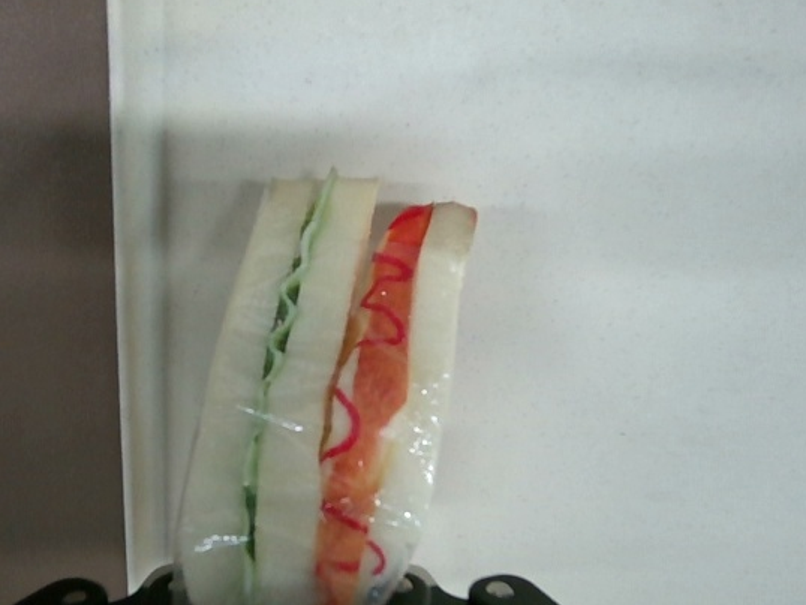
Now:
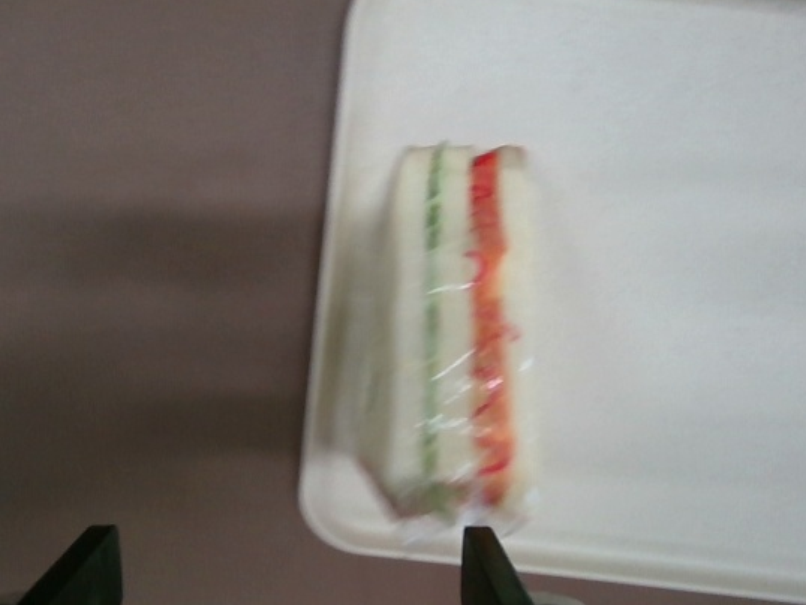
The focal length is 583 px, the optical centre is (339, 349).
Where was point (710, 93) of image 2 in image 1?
[669, 90]
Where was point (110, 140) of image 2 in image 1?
out of view
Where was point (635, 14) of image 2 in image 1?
out of view
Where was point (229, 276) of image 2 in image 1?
out of view
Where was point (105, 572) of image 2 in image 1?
on the gripper
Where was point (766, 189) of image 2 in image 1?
[741, 227]
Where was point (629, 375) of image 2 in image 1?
[556, 466]
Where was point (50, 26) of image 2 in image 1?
out of view
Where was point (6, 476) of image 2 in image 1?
out of view
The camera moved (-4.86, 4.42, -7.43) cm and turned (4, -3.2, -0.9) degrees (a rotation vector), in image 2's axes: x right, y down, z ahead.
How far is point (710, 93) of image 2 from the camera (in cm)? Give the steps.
Same point in image 1: (669, 90)
Lens distortion: small
With the camera's turn undone = (669, 90) rotated by (-4, 3.2, 0.9) degrees = (707, 135)
Shift in y = 135 - 93 = 42 px
Pixels from centre = 135 - 349 = -214 px
Depth = (focal length × move down - pixels from centre × move ahead) / shift = (583 × 4.42 - (-214) × (-7.43)) / 42 = (2576.86 - 1590.02) / 42 = 986.84 / 42 = 23.5 cm
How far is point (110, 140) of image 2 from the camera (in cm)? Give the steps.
Same point in image 1: out of view, so can't triangulate
Estimated depth ≈ 24.5 cm
